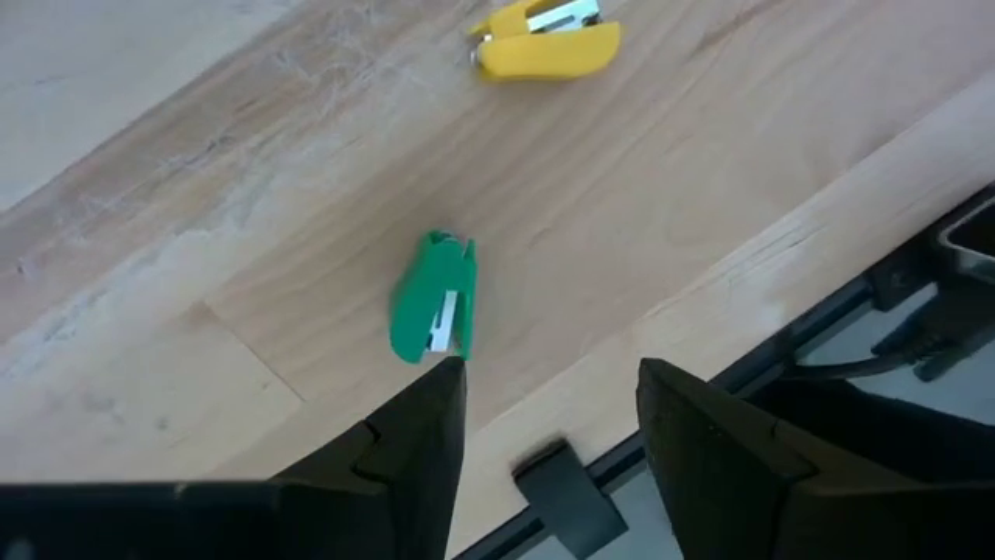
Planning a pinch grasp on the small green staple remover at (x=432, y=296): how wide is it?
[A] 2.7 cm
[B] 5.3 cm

A

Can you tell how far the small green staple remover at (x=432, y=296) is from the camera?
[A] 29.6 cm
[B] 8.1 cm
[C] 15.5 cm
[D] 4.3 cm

C

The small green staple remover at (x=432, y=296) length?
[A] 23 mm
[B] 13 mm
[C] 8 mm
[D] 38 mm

D

